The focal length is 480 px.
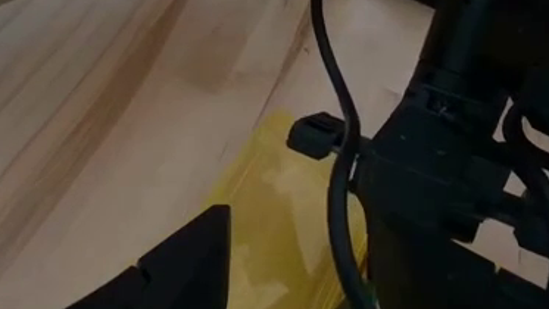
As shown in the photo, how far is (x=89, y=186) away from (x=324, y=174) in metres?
0.208

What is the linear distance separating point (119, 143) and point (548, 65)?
1.080ft

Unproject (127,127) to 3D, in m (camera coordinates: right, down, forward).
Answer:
(-0.131, -0.024, 0.422)

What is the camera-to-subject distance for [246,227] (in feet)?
1.321

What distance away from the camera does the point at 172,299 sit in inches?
2.50

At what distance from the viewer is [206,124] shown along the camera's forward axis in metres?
0.445

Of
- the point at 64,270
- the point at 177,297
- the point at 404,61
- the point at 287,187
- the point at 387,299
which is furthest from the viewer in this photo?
the point at 404,61

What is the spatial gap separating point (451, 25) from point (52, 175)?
0.315m

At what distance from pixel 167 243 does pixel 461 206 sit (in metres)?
0.185

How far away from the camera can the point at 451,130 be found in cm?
25.7

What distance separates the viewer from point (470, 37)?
0.256 m

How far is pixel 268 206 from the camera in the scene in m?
0.417

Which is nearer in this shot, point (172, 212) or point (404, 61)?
point (172, 212)

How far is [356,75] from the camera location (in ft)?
1.721

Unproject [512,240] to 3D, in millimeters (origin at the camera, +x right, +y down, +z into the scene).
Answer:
(230, 83, 465)

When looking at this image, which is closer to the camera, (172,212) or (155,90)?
(172,212)

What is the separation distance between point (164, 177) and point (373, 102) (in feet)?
0.777

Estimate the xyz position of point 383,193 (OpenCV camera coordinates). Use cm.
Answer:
(5.6, 2.0, 24.8)

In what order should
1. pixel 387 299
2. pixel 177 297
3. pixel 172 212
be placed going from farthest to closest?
pixel 172 212 → pixel 387 299 → pixel 177 297

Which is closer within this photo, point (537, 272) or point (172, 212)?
point (172, 212)

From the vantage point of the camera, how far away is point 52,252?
1.161 ft

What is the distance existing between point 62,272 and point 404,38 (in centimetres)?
44.7

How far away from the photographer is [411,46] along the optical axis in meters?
0.571
